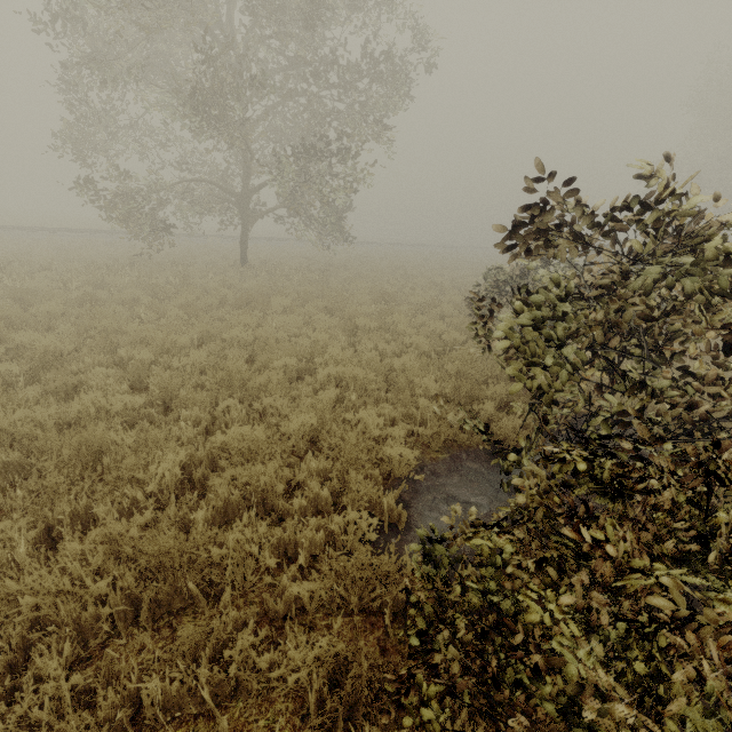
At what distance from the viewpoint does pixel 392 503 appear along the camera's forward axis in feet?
13.1

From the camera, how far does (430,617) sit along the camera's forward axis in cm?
263

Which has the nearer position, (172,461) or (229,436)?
(172,461)

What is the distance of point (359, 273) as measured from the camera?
19281 millimetres

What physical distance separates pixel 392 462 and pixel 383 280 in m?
15.4

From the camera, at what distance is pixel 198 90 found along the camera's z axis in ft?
38.7

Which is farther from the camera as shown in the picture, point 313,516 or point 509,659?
point 313,516

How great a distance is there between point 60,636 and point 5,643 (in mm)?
285

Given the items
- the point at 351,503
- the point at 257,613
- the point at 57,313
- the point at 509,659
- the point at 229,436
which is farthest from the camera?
the point at 57,313

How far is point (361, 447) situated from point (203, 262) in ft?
60.8

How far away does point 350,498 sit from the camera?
4000 millimetres

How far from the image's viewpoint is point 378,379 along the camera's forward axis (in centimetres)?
717

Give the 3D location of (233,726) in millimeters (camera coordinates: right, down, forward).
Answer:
(-854, 2332, 2365)

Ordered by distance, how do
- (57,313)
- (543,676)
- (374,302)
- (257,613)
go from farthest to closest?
(374,302)
(57,313)
(257,613)
(543,676)

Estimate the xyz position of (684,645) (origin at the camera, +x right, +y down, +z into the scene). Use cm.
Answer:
(93, 81, 107)

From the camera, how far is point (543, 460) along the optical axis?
2000 millimetres

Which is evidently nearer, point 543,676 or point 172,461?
point 543,676

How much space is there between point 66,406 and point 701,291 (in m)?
7.66

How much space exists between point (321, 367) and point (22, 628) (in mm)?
5086

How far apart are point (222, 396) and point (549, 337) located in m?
4.76

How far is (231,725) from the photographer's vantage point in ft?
7.77

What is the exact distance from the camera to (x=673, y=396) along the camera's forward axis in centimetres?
371
